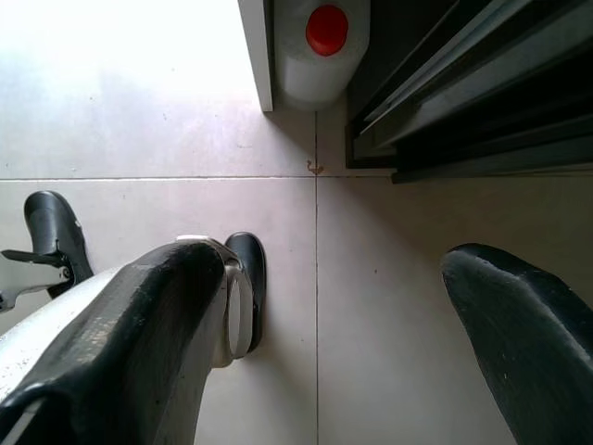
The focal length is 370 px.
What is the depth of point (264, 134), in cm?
59.9
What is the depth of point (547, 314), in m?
0.065
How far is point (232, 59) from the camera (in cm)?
58.6
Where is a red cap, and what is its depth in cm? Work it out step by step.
Pixel: (319, 42)
Endpoints: (306, 25), (347, 35)
Size in pixels = √((347 − 306)² + (35 − 25)²) = 42 px
True size ≈ 4.4 cm
Depth = focal length × true size / size in pixels = 370 × 4.4 / 42 = 38.8 cm
